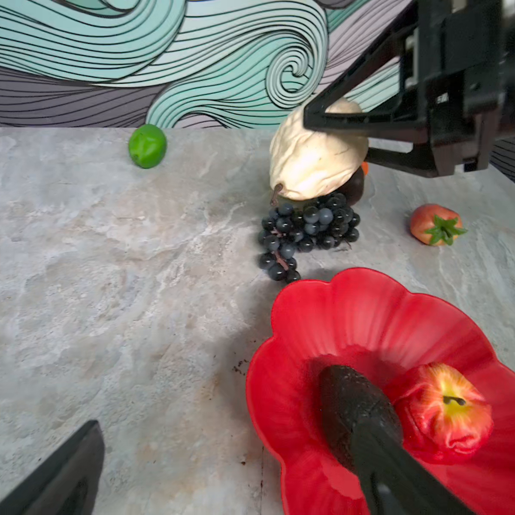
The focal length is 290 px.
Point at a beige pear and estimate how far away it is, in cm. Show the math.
Pixel: (316, 159)
Endpoints: (271, 140), (348, 179)
Size in the image = √((348 − 271)² + (179 − 140)²) = 86 px
Physical size ≈ 6.4 cm
Depth = focal length × physical size ÷ size in the image = 290 × 6.4 ÷ 86 = 21.6 cm
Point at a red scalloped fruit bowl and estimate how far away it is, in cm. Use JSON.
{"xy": [355, 320], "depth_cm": 30.9}
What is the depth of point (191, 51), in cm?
47.6
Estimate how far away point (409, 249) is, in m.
0.413
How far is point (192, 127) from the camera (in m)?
0.560
